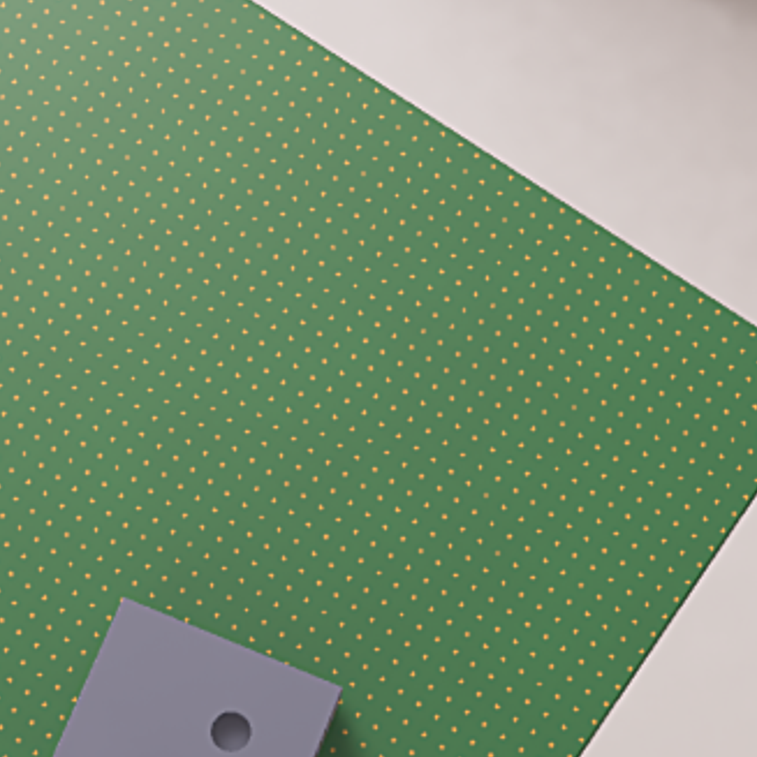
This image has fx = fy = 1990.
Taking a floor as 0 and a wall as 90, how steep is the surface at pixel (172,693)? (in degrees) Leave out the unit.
0
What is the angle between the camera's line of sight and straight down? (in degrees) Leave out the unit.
17
